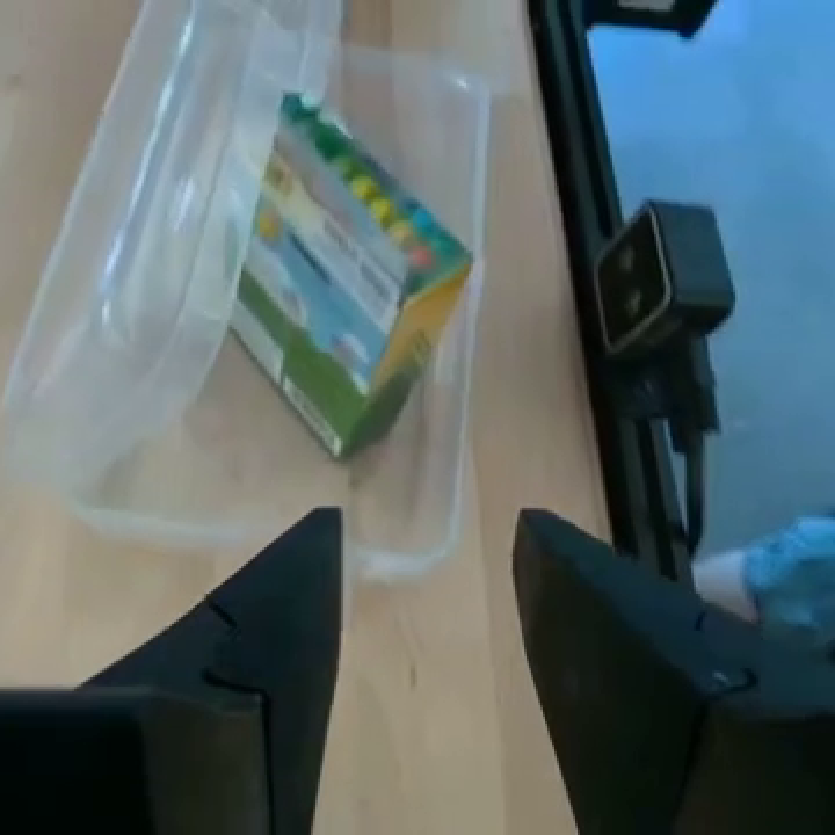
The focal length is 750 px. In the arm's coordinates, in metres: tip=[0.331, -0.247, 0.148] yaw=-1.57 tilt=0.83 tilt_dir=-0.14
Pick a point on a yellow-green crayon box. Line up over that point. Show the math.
Yellow-green crayon box: at (356, 263)
Going straight down, the gripper lands at: (321, 692)
Gap right in the image ≈ -0.004 m
Gap up in the image ≈ 0.094 m
Image right, in the arm's axes = (cos(yaw), sin(yaw)) = (cos(-1.57), sin(-1.57)) = (0.001, -1.000)
Image up, in the arm's axes = (-sin(yaw), cos(yaw)) = (1.000, 0.001)
Move = gap right × image right + gap up × image up = -0.004 × (0.001, -1.000) + 0.094 × (1.000, 0.001) = (0.094, 0.004) m
New position = tip + move = (0.331, -0.247) + (0.094, 0.004) = (0.425, -0.243) m
Distance to move = √(0.094² + 0.004²) = 0.094 m
Already lined up (within 0.02 m)? 0.094 ≥ 0.02, so no
